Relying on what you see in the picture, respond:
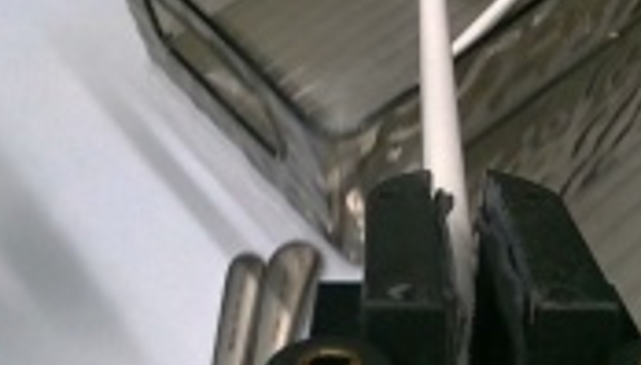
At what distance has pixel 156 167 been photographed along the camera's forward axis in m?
0.318

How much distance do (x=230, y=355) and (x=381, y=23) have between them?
16.0 centimetres

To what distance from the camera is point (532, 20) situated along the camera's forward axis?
0.240 meters

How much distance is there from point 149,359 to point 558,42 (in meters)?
0.171

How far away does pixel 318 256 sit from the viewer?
0.280m

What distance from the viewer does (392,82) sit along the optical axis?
325mm

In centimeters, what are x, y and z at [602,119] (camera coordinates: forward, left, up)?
(25.7, -9.3, 2.1)

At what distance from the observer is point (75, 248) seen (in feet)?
0.988

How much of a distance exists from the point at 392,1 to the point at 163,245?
0.147m

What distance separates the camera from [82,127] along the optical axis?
336 millimetres

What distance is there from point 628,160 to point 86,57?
0.233m

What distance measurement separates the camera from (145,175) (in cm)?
31.6

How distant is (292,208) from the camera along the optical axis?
29.7 centimetres

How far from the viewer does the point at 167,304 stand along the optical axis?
0.923 ft

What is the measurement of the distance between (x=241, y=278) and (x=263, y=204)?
32 mm

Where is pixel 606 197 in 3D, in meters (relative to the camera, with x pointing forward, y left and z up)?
(0.281, -0.103, -0.005)

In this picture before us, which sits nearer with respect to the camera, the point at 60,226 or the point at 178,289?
the point at 178,289

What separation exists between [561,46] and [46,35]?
0.768ft

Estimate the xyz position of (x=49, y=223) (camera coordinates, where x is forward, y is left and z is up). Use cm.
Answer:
(31.0, 10.2, -1.5)
